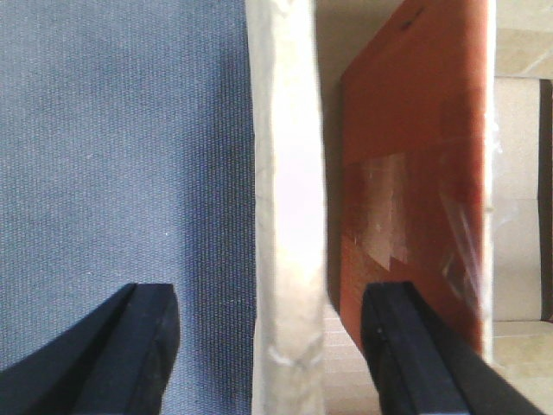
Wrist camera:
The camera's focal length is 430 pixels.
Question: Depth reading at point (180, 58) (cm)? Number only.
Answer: 24.9

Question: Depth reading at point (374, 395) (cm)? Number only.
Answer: 24.7

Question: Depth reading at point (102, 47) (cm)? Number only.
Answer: 24.7

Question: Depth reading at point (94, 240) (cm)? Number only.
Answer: 24.9

